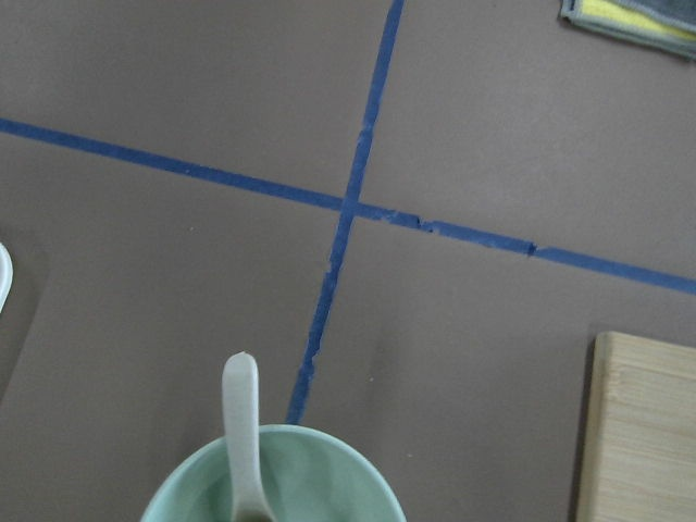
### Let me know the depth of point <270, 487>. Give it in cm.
around 28.3 centimetres

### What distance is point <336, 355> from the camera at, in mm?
around 318 millimetres

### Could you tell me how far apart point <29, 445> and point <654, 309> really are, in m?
around 0.402 metres

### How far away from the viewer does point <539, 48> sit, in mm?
around 379 millimetres

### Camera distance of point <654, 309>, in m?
around 0.332 metres

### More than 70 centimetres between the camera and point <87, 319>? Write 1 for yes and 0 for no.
0

